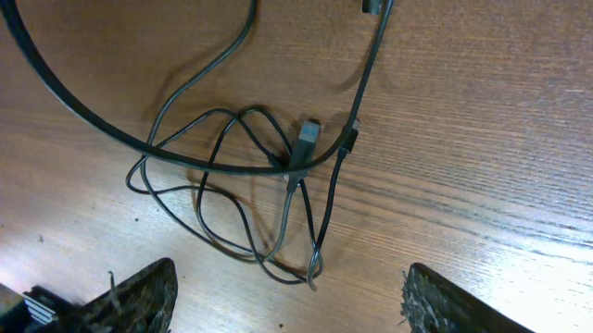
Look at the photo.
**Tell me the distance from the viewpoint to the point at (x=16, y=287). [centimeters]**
The camera is 60.4 centimeters from the point at (x=16, y=287).

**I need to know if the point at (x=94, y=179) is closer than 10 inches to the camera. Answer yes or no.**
no

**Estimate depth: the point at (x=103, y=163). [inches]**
I'd say 13.1 inches.

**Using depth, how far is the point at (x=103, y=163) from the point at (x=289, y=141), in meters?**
They're about 0.238 meters apart.

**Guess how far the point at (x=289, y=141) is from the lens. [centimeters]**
Approximately 22.3 centimeters.

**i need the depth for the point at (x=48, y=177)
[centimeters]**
About 39.8 centimeters.

